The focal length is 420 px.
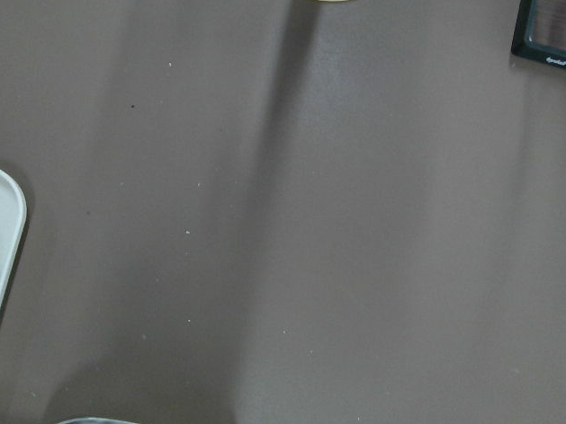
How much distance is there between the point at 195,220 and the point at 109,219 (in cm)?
6.3

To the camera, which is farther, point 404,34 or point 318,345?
point 404,34

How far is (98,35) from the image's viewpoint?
32.2cm

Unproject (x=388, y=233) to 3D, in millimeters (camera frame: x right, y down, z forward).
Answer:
(80, 16, 315)

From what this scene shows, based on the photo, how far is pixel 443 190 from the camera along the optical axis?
0.320 m

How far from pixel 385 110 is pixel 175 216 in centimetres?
18.1

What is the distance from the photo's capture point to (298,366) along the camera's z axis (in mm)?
304

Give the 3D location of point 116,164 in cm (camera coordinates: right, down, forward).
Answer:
(-12.5, -3.5, 31.3)

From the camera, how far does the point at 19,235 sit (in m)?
0.300

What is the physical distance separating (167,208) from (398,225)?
0.174m

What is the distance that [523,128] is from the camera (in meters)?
0.327

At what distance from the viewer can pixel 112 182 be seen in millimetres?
312

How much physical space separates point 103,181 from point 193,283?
102 millimetres

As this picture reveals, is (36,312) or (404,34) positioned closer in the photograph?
(36,312)

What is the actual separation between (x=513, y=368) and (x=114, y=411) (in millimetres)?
293

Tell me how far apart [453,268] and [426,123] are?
11.4 cm

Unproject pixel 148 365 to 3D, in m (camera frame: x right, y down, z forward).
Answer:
(-0.097, 0.110, 0.300)

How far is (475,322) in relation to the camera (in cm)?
31.1

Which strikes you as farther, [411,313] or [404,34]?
[404,34]

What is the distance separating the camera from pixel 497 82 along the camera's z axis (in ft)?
1.082

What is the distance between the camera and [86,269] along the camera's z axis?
30.5 centimetres
